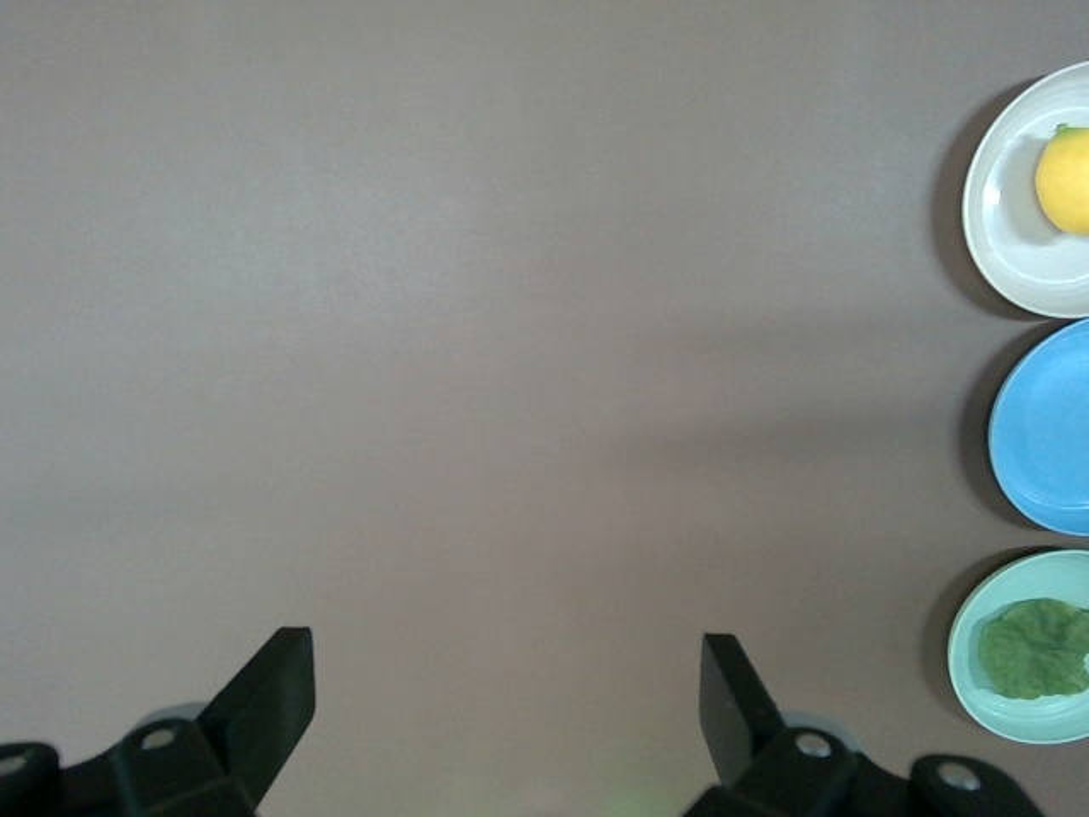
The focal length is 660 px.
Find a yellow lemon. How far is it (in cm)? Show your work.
Pixel: (1064, 160)
Endpoints: (1061, 125), (1061, 230)
Span in pixels = 230 - 125 = 105 px
Real span: about 8.0 cm
Depth = focal length * real span / span in pixels = 660 * 8.0 / 105 = 50.3 cm
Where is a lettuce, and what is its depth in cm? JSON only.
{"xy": [1033, 647], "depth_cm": 61.6}
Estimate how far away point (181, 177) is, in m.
0.55
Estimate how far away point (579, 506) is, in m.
0.61
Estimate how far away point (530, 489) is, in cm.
60.5
